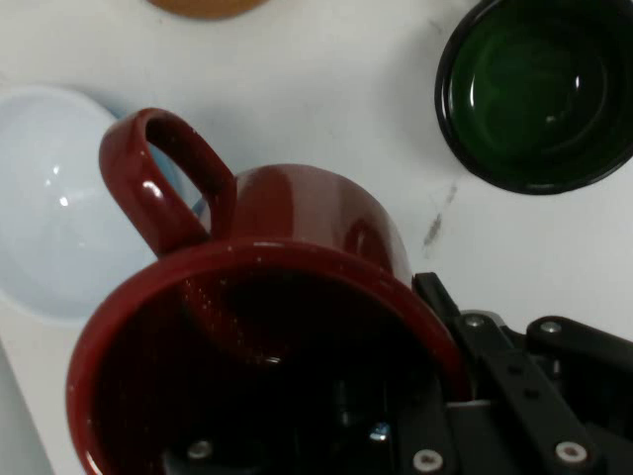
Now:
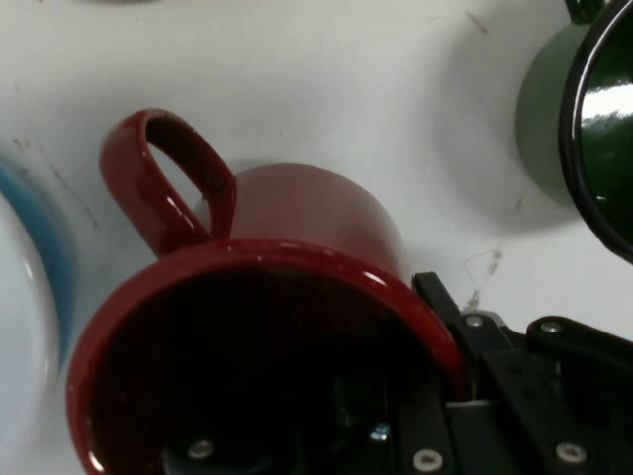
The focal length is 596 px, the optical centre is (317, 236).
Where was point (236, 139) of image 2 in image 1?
[277, 108]
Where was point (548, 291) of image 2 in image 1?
[490, 216]
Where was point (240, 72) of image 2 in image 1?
[280, 64]
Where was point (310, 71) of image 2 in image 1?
[323, 62]
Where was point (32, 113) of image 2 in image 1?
[155, 93]
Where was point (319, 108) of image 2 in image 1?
[330, 87]
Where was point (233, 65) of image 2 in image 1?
[275, 60]
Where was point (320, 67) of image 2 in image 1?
[330, 59]
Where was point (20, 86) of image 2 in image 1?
[148, 76]
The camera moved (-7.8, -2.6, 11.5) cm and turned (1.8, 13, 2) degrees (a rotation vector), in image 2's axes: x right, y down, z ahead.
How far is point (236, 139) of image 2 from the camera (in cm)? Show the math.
Same point in image 1: (277, 108)
Lens distortion: small
With the camera's turn undone = (277, 108) rotated by (-1.8, -13, -2) degrees = (133, 126)
Parallax in x = 133 − 236 = -103 px
Pixels from centre = 133 − 317 = -184 px
Depth = (focal length × move right − pixels from centre × move ahead) ÷ parallax = (596 × (-7.8) − (-184) × 11.5) ÷ (-103) = (-4648.8 − (-2116)) ÷ (-103) = -2532.8 ÷ (-103) = 24.6 cm
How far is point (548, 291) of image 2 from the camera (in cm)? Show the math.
Same point in image 1: (490, 216)
Lens distortion: small
With the camera's turn undone = (490, 216) rotated by (-1.8, -13, -2) degrees = (350, 232)
Parallax in x = 350 − 548 = -198 px
Pixels from centre = 350 − 317 = 33 px
Depth = (focal length × move right − pixels from centre × move ahead) ÷ parallax = (596 × (-7.8) − 33 × 11.5) ÷ (-198) = (-4648.8 − 379.5) ÷ (-198) = -5028.3 ÷ (-198) = 25.4 cm
